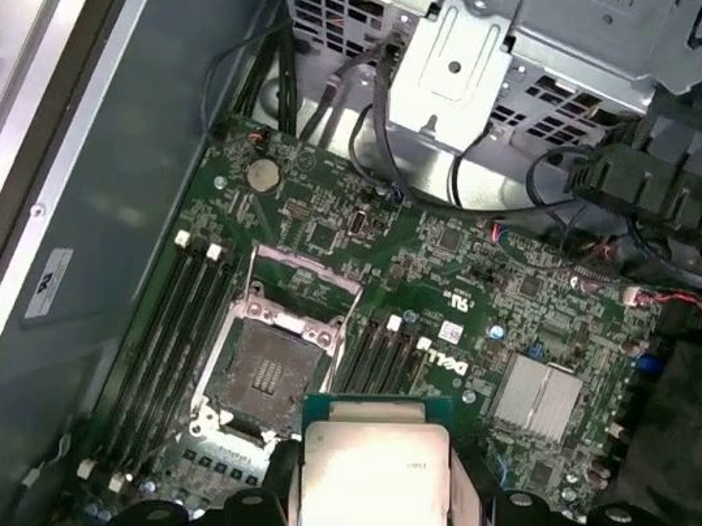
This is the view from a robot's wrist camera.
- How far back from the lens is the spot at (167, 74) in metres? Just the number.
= 0.229
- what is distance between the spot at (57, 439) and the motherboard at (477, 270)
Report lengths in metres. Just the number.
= 0.267
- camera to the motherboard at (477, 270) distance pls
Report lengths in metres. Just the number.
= 0.322
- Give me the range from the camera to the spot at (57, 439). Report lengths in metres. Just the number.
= 0.295
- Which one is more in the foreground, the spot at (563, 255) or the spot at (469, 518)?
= spot at (469, 518)
